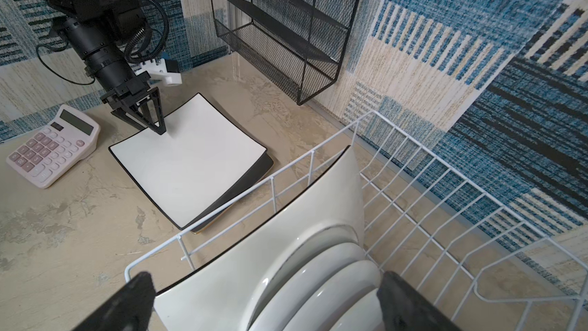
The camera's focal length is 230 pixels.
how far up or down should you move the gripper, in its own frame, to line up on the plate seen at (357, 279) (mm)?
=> 101 down
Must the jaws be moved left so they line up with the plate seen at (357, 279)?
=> No.
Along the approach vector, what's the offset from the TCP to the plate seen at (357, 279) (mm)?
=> 79
